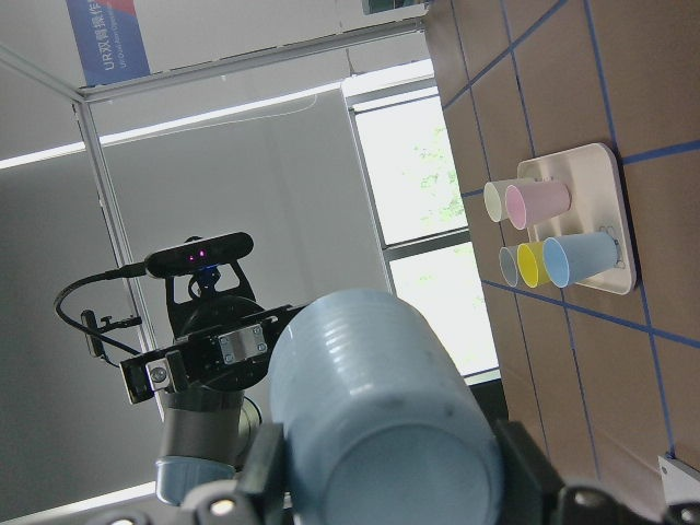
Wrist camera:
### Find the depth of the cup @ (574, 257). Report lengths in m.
0.713

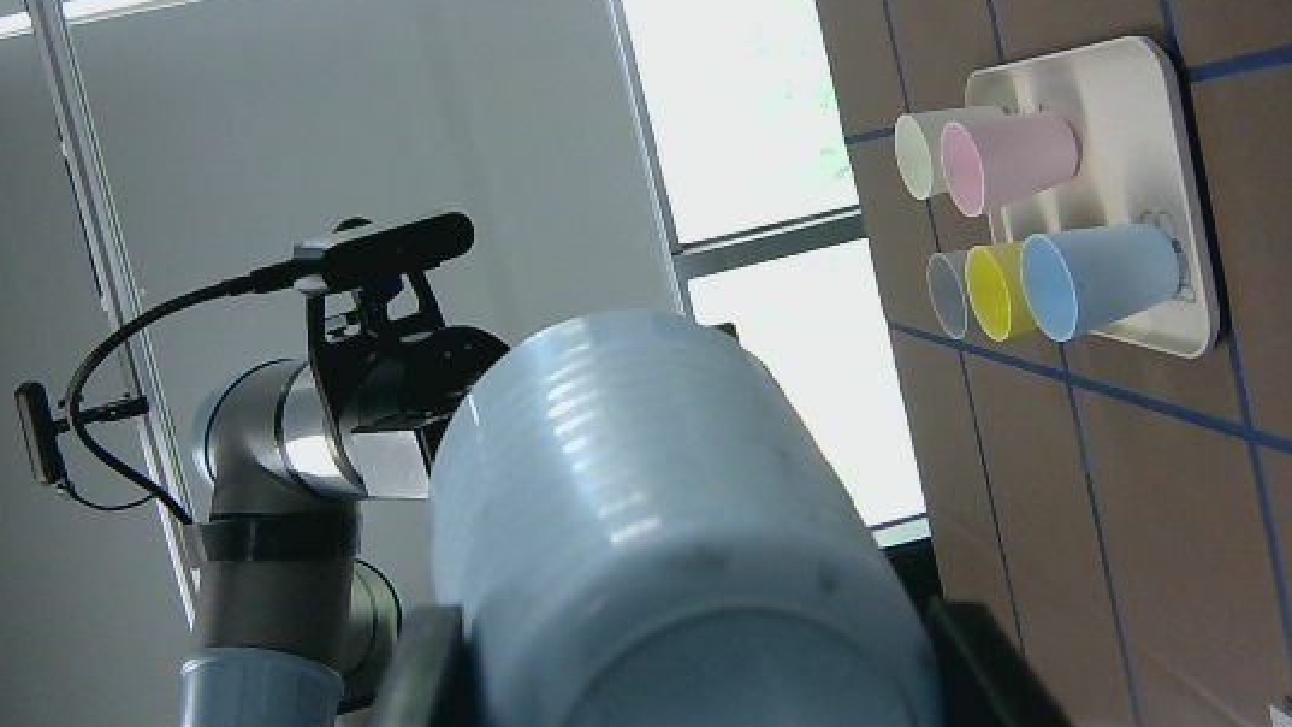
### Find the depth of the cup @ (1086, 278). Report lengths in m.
0.734

